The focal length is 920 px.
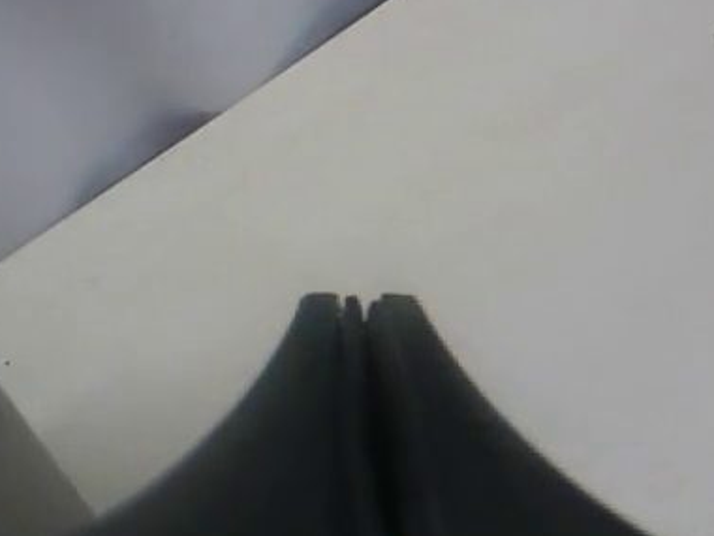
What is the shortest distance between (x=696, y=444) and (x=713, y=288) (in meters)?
0.070

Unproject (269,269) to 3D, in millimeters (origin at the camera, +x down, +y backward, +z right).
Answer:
(1, -446, -42)

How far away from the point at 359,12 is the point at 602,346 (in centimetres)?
26.4

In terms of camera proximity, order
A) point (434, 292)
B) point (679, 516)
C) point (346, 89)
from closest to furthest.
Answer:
point (679, 516), point (434, 292), point (346, 89)

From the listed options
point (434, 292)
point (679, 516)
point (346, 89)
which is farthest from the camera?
point (346, 89)

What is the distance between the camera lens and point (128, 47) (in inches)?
17.92

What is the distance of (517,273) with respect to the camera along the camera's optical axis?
415 millimetres

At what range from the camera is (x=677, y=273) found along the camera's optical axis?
39.7 cm

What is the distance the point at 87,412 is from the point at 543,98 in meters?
0.267

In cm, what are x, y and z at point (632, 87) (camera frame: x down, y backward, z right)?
(-9.1, -46.2, 14.0)

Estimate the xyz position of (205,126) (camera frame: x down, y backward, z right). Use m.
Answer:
(-0.079, -0.515, -0.085)

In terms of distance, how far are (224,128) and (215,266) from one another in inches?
3.72

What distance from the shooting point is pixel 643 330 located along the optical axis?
0.386 meters

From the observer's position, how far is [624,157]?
1.435 feet

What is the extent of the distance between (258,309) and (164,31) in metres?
0.151

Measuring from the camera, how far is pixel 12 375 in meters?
0.444

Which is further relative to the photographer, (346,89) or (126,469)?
(346,89)

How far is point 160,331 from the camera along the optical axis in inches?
17.30

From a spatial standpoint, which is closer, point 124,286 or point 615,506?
point 615,506

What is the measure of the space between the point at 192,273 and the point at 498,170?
158 mm

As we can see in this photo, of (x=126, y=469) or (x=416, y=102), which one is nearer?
(x=126, y=469)

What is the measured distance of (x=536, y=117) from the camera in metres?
0.464

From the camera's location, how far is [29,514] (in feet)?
0.988
